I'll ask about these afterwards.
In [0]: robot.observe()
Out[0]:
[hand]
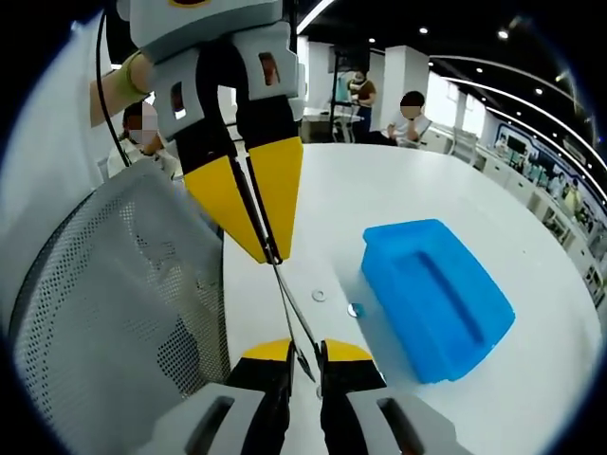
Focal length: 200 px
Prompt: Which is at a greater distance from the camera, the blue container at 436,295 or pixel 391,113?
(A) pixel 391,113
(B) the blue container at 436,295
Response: (A)

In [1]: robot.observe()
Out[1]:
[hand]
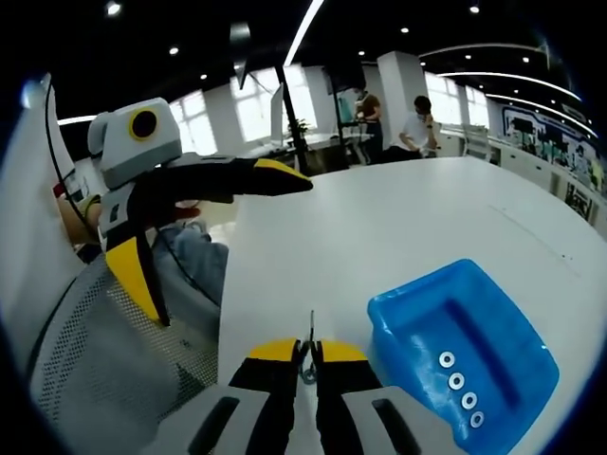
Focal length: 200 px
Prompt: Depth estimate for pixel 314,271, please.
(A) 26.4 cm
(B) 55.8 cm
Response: (A)

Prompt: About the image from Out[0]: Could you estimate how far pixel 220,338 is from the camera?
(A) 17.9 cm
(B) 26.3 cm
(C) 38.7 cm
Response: (A)

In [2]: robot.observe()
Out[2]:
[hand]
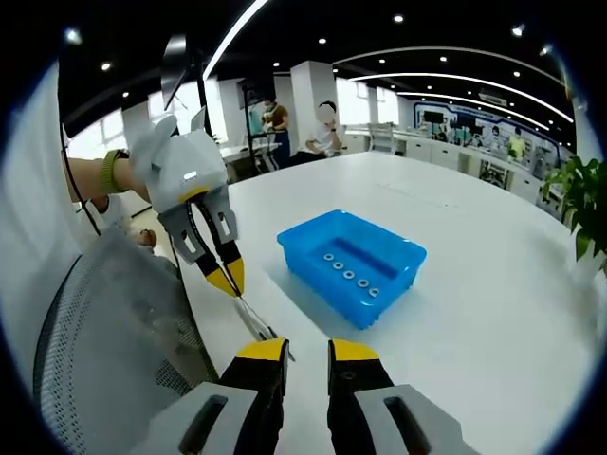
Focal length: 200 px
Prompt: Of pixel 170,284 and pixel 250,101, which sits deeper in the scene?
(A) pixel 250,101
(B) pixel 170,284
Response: (A)

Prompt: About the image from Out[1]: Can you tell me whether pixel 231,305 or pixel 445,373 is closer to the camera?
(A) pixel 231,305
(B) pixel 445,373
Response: (B)

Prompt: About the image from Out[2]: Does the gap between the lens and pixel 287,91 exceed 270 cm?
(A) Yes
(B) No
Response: (A)

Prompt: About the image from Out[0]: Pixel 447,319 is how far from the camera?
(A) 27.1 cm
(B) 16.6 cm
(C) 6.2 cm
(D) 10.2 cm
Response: (B)

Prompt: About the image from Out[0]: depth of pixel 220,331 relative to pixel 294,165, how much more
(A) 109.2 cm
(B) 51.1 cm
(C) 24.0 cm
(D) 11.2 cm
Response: (D)

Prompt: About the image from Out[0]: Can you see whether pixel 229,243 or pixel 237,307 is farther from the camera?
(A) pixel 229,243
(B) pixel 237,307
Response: (A)

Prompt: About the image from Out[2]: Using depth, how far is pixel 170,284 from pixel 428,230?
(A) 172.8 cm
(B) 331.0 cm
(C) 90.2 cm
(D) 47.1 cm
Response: (D)

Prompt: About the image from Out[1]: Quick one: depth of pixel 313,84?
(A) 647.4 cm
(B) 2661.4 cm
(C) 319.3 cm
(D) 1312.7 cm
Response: (C)

